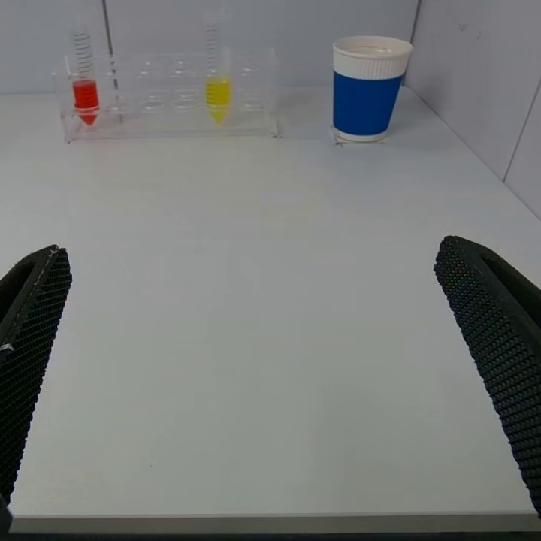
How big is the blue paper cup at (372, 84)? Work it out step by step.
True span ≈ 11.2 cm
Opposite edges: (372, 141), (373, 36)
Apparent span = √((373 - 372)² + (141 - 36)²) = 105 px
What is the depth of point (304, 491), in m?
0.23
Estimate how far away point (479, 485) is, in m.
0.22
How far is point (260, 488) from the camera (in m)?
0.23
